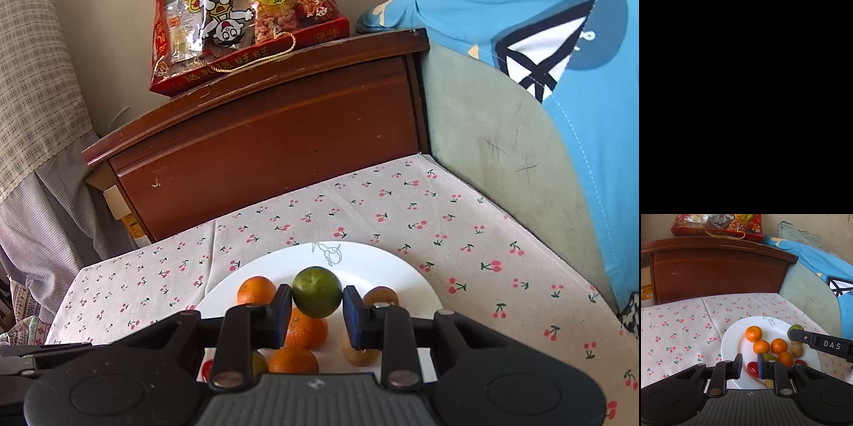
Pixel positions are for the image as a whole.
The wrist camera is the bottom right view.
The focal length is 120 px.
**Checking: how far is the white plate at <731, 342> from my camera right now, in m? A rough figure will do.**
0.21 m.

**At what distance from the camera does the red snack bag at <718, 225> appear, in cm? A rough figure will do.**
37 cm.

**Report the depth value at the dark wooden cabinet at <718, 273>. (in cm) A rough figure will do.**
32 cm.

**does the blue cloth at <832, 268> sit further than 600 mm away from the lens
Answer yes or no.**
No.

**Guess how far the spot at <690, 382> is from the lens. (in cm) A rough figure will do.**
6 cm.

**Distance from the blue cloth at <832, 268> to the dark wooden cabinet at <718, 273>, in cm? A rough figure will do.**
33 cm.

